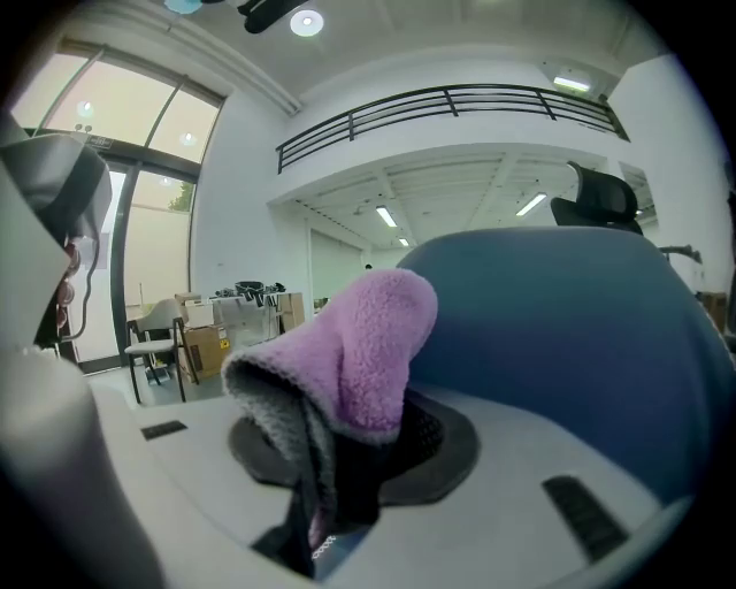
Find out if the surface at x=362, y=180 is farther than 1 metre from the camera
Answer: yes
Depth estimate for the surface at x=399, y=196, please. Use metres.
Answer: roughly 3.12 metres
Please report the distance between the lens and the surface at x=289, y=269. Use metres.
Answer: roughly 3.20 metres
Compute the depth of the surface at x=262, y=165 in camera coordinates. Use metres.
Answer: roughly 2.34 metres
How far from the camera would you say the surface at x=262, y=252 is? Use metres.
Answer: roughly 2.60 metres
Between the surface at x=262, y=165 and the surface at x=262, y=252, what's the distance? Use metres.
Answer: roughly 1.55 metres
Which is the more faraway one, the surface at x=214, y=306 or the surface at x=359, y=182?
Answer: the surface at x=359, y=182
